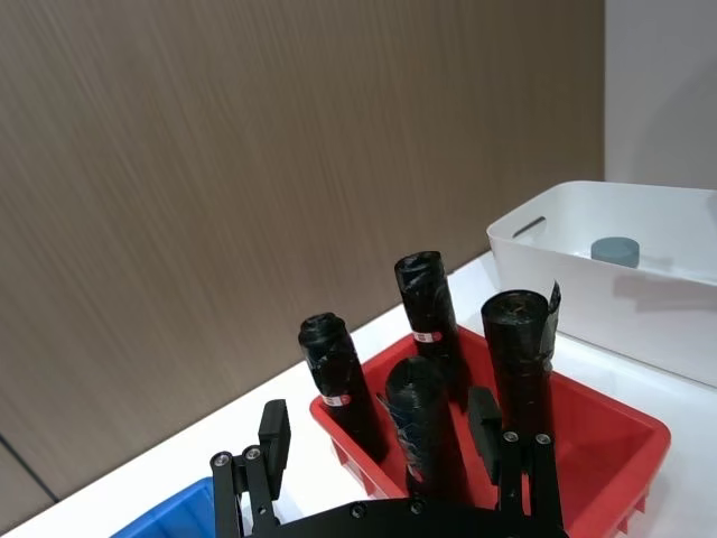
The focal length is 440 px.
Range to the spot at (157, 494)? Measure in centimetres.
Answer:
46.5 centimetres from the camera.
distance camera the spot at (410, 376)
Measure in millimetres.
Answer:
It's roughly 279 millimetres from the lens.
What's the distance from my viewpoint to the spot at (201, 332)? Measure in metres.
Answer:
The spot at (201, 332) sits about 0.524 metres away.
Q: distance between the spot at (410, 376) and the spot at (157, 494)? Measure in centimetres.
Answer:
Roughly 35.6 centimetres in a straight line.
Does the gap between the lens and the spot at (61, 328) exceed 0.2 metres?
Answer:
yes
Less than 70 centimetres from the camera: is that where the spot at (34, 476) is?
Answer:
yes
